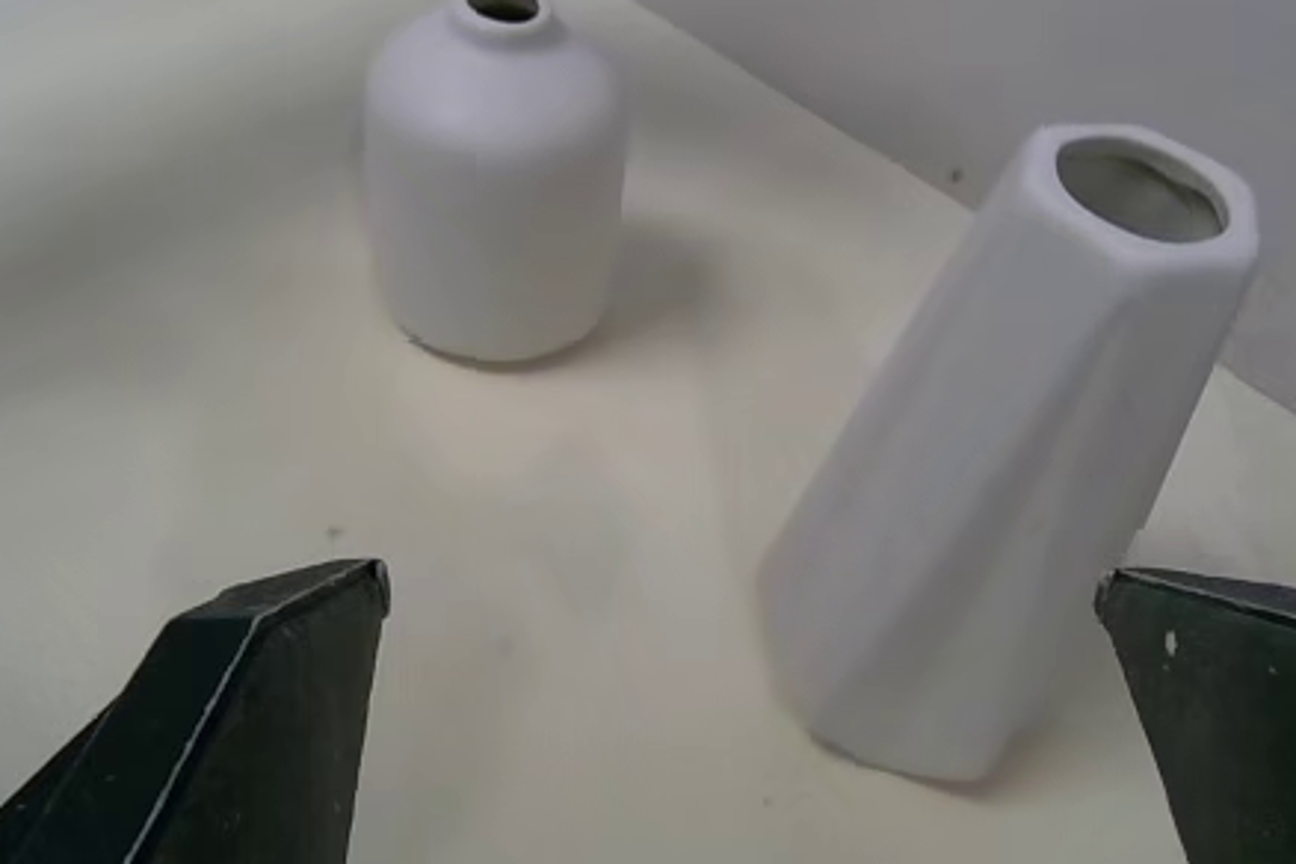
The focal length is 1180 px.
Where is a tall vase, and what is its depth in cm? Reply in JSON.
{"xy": [998, 466], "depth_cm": 22.2}
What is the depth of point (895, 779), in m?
0.28
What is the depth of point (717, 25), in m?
0.50
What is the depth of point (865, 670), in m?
0.27
